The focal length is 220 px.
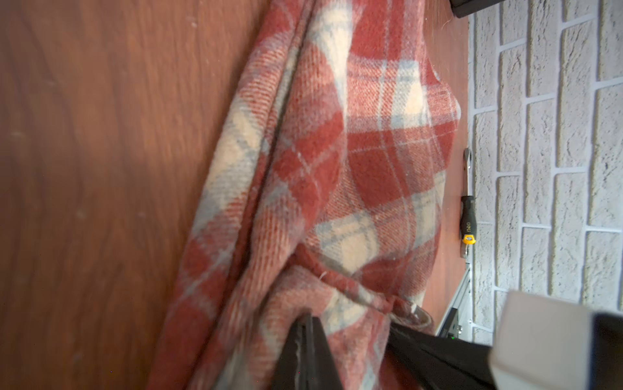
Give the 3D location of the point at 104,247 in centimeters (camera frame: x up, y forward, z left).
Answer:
(-1.3, 6.6, 6.2)

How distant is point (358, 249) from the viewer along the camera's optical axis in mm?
137

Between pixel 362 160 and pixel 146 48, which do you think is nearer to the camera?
pixel 146 48

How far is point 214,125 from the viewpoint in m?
0.089

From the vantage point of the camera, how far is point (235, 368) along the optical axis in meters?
0.078

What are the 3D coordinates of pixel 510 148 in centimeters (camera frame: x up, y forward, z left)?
(11.2, 49.6, -46.3)

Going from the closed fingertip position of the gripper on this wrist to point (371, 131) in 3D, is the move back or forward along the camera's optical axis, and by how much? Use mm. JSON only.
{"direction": "forward", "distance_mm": 54}

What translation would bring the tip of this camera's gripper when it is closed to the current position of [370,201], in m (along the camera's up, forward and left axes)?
(0.050, 0.051, -0.043)

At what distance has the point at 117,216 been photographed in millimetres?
68

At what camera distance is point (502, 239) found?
1.723 feet

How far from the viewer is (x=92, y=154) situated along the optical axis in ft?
0.210

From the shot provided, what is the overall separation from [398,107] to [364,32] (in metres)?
0.053

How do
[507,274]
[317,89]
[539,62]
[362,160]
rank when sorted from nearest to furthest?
[317,89] → [362,160] → [539,62] → [507,274]

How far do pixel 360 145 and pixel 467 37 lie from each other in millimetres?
540

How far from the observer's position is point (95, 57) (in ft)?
0.211

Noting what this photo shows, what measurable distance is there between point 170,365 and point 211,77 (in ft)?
0.325

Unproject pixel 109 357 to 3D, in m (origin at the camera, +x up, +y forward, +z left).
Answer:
(-0.045, 0.067, 0.061)

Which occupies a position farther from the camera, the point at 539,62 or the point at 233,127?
the point at 539,62

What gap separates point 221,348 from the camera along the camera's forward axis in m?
0.078

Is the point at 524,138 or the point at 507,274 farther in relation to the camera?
the point at 507,274

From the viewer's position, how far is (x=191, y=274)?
3.07 inches

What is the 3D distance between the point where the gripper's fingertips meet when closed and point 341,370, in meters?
0.027

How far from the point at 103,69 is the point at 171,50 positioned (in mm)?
22

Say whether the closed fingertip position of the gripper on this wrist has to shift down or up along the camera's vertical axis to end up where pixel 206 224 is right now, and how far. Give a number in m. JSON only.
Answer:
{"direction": "up", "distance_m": 0.042}

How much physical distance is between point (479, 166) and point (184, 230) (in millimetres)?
655

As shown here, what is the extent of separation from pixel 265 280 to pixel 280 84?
7.8 cm

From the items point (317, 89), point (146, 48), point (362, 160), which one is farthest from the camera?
point (362, 160)
